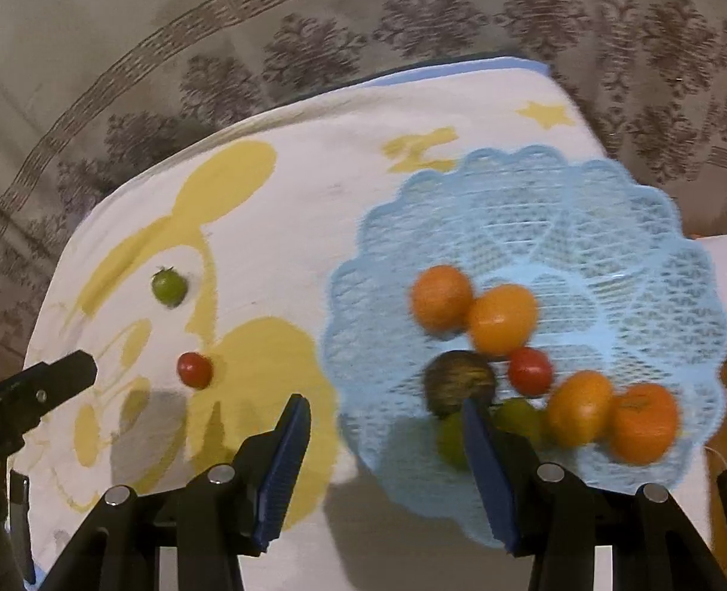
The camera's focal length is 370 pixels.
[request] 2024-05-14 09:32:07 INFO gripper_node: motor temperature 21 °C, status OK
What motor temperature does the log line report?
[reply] The log reports a motor temperature of 21 °C.
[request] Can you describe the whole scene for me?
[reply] A light blue, scalloped basket holding several round fruits in orange, red, green and dark colours sits on a white cloth with yellow patterns. Two small round fruits, one green and one red, lie on the cloth to the left. Black gripper fingers reach in from the bottom, and patterned fabric runs along the top.
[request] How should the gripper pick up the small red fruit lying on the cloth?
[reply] Gently, without squeezing hard.
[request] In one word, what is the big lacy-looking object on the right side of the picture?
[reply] Basket.
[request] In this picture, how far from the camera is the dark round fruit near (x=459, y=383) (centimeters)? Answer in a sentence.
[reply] The image puts the dark round fruit near (x=459, y=383) at a depth of 17.6 cm.
